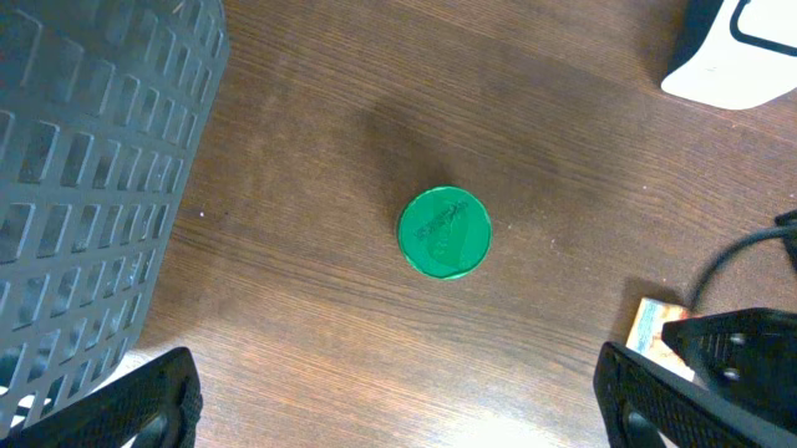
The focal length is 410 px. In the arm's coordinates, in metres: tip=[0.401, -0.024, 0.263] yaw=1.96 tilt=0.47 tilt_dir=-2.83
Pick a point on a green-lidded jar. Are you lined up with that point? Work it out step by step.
Green-lidded jar: at (443, 230)
Going straight down, the gripper lands at: (387, 266)
Offset right in the image ≈ 0.038 m
Offset up in the image ≈ 0.033 m
Image right, in the arm's axes = (cos(yaw), sin(yaw)) = (cos(1.96), sin(1.96)) = (-0.379, 0.925)
Image up, in the arm's axes = (-sin(yaw), cos(yaw)) = (-0.925, -0.379)
Move = offset right · image right + offset up · image up = 0.038 · (-0.379, 0.925) + 0.033 · (-0.925, -0.379) = (-0.045, 0.023) m
New position = tip + move = (0.401, -0.024) + (-0.045, 0.023) = (0.356, -0.001) m
Distance to move = √((-0.045)² + 0.023²) = 0.051 m
Lined up (within 0.02 m)? 0.051 ≥ 0.02, so no
